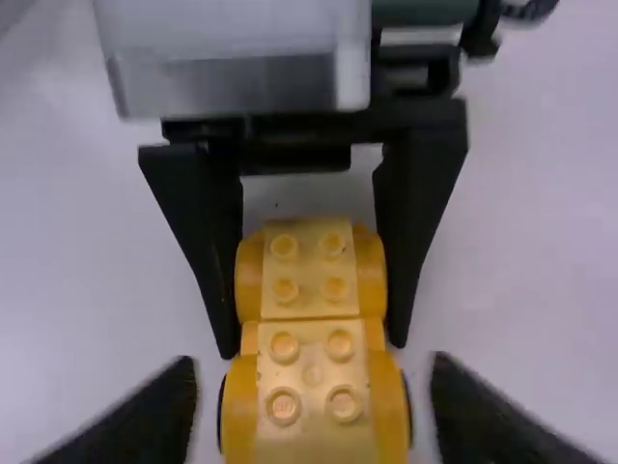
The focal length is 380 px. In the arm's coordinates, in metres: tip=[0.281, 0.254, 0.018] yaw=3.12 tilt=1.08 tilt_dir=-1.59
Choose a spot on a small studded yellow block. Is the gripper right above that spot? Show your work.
Small studded yellow block: pixel (314, 393)
Where the gripper would land: (313, 387)
Offset right in the picture ≈ 0.000 m
Offset up in the picture ≈ -0.002 m
Picture right, in the arm's axes = (cos(yaw), sin(yaw)) = (cos(3.12), sin(3.12)) = (-1.000, 0.022)
Picture up, in the arm's axes = (-sin(yaw), cos(yaw)) = (-0.022, -1.000)
Move = offset right × picture right + offset up × picture up = 0.000 × (-1.000, 0.022) + (-0.002) × (-0.022, -1.000) = (0.000, 0.002) m
Target = tip + move = (0.281, 0.254) + (0.000, 0.002) = (0.281, 0.256) m
Length of the move = √(0.000² + 0.002²) = 0.002 m
Lined up (within 0.02 m)? 0.002 < 0.02, so yes
